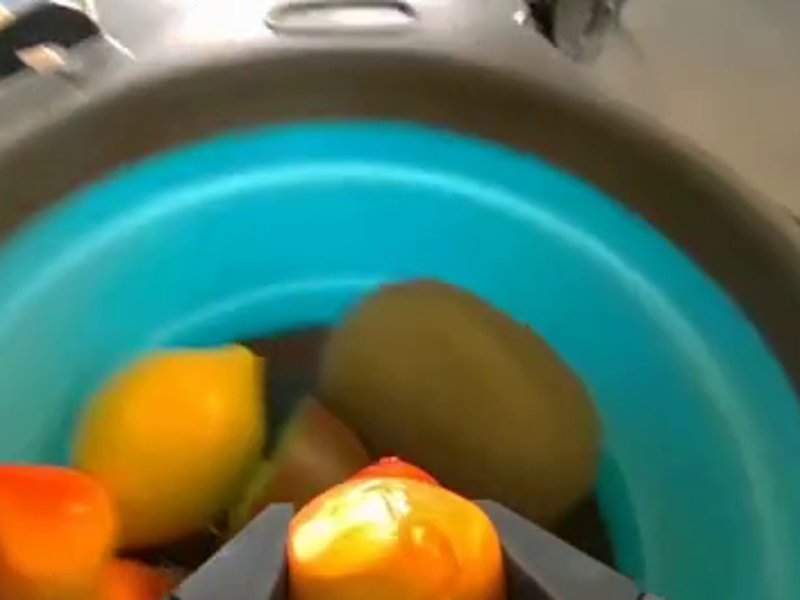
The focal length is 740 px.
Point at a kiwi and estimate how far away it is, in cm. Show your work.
Position in the image: (455, 392)
Edges: (337, 329), (597, 459)
Span in the image = √((597 − 337)² + (459 − 329)²) = 291 px
Real span ≈ 6.6 cm
Depth = focal length × real span ÷ span in the image = 740 × 6.6 ÷ 291 = 16.8 cm
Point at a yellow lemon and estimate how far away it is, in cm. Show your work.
Position in the image: (173, 423)
Edges: (137, 362), (223, 507)
Span in the image = √((223 − 137)² + (507 − 362)²) = 169 px
Real span ≈ 4.0 cm
Depth = focal length × real span ÷ span in the image = 740 × 4.0 ÷ 169 = 17.5 cm
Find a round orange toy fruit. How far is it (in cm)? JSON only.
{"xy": [394, 562], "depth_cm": 8.3}
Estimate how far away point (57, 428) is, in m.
0.17
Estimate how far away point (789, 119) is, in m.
1.65
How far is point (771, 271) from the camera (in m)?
0.14
